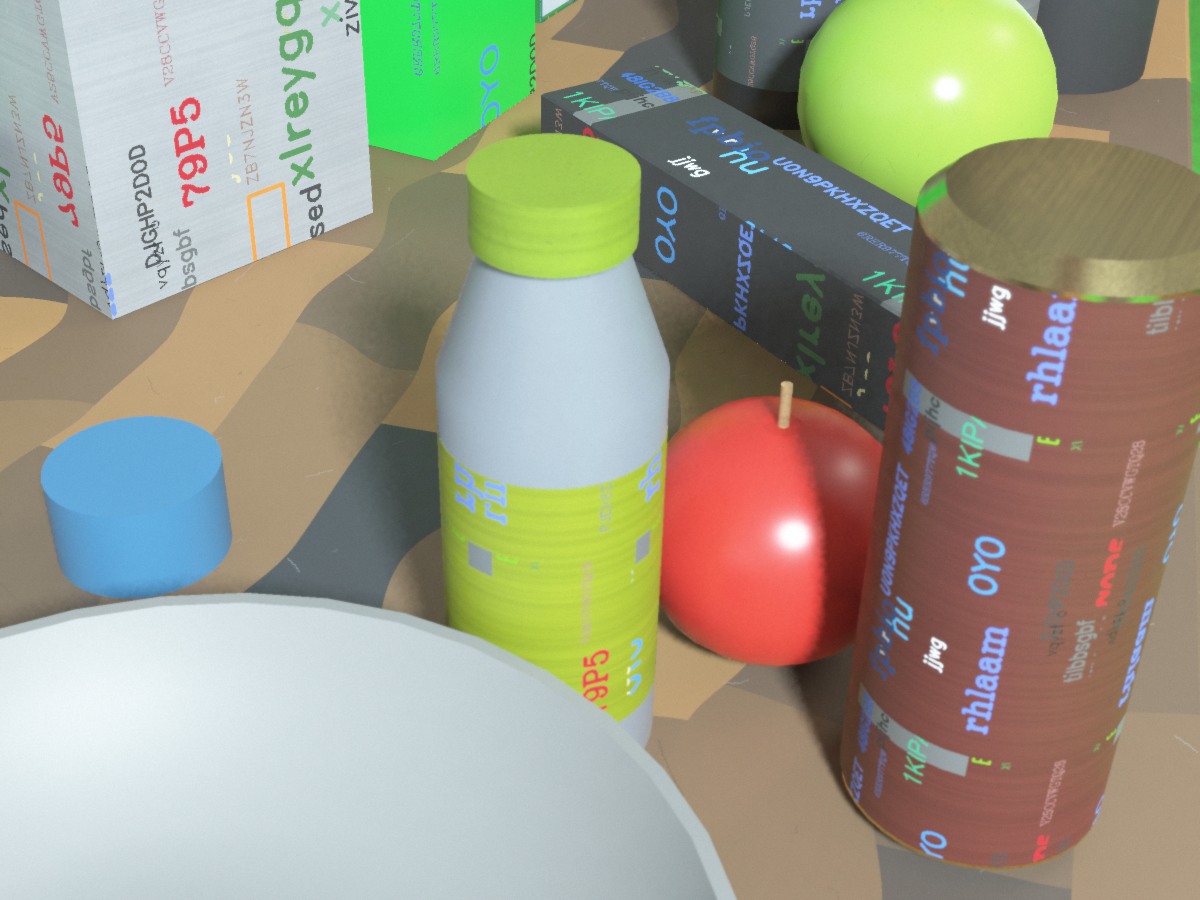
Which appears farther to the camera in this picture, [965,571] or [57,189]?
[57,189]

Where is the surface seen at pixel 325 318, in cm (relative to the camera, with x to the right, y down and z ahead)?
(-8.2, -3.9, 49.6)

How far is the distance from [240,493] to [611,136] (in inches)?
6.85

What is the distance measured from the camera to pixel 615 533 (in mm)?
307

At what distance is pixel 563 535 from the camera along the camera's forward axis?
0.303m

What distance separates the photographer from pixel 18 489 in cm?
42.2

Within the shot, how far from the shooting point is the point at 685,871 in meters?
0.275

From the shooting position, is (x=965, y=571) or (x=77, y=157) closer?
(x=965, y=571)

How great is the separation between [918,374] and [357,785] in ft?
0.435

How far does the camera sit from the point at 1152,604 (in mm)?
297

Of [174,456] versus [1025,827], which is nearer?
[1025,827]

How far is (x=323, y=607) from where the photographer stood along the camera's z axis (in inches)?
12.72

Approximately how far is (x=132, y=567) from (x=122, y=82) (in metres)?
0.153

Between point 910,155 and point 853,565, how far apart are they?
0.692 feet

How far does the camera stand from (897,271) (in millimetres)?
449

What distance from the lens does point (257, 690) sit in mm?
324

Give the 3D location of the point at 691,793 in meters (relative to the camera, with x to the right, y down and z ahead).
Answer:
(0.019, 0.070, 0.341)
